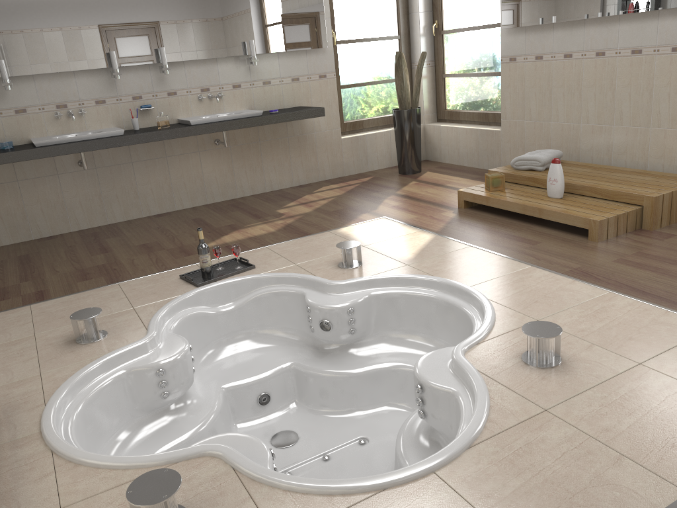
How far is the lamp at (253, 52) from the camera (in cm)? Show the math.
Edge pixels: (250, 40), (254, 65)
Actual size ≈ 22.8 cm
Size in pixels = √((254 − 250)² + (65 − 40)²) = 25 px
Focal length ≈ 590 px
Depth = focal length × actual size / size in pixels = 590 × 22.8 / 25 = 538.1 cm
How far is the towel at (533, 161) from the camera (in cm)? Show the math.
Edge pixels: (510, 162), (561, 157)
Actual size ≈ 41.5 cm
Size in pixels = √((561 − 510)² + (162 − 157)²) = 51 px
Depth = focal length × actual size / size in pixels = 590 × 41.5 / 51 = 480.1 cm
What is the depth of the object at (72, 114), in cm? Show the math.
Edge pixels: (54, 115), (86, 112)
Actual size ≈ 26.2 cm
Size in pixels = √((86 − 54)² + (115 − 112)²) = 32 px
Depth = focal length × actual size / size in pixels = 590 × 26.2 / 32 = 483.1 cm
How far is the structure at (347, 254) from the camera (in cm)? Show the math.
Edge pixels: (349, 240), (349, 268)
Actual size ≈ 17.2 cm
Size in pixels = 268 − 240 = 28 px
Depth = focal length × actual size / size in pixels = 590 × 17.2 / 28 = 362.4 cm
